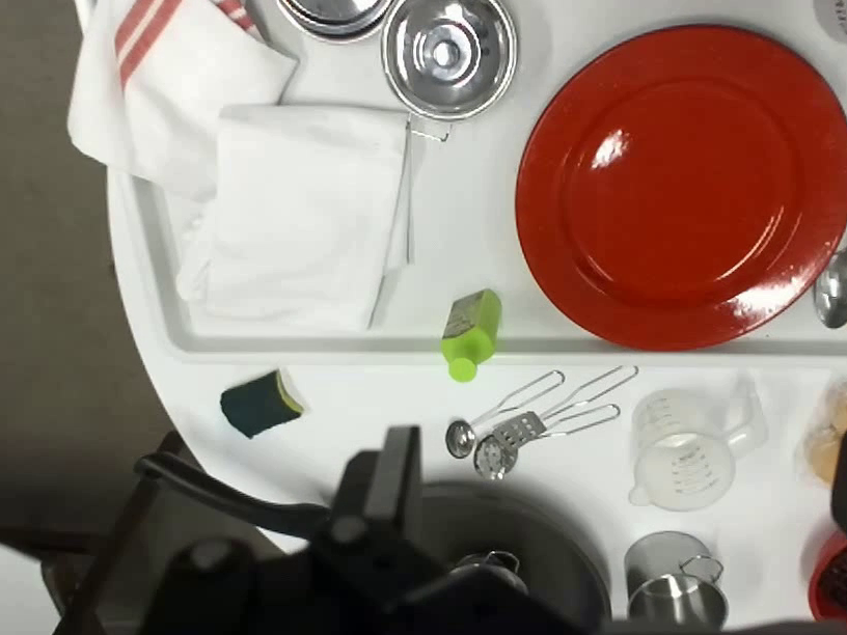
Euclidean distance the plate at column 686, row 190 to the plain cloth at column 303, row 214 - 30 centimeters
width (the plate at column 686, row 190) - 26 centimeters
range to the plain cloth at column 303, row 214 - 61 centimeters
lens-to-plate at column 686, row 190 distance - 60 centimeters
